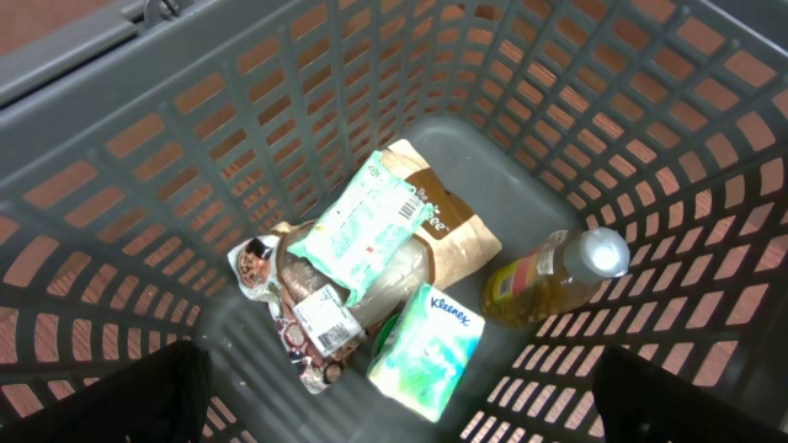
In a horizontally flipped copy of this photo, is the oil bottle seen at 537,288 to the left or right of the green wipes pack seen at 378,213? Answer: Left.
Would the oil bottle seen at 537,288 be in the half of this photo touching the neighbouring image if the neighbour went on the left? Answer: No.
If this photo were rotated 360 degrees, which side would the grey basket seen at 589,111 be on, left or right? Answer: Right.
Want the grey basket seen at 589,111 closer to the image centre? Push it from which side, left or right? Answer: Right.
